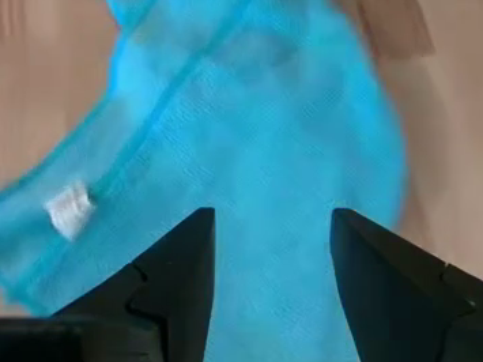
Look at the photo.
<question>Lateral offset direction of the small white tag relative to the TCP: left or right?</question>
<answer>Left.</answer>
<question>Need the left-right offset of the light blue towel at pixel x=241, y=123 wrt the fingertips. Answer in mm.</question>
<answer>Left 10 mm.</answer>
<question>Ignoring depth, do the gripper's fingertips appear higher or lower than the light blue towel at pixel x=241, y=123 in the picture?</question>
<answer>Lower.</answer>
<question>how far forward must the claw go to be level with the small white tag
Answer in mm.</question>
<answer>92 mm.</answer>
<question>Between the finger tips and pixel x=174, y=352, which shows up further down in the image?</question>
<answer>Pixel x=174, y=352.</answer>
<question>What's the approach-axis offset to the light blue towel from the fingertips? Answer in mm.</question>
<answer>124 mm.</answer>
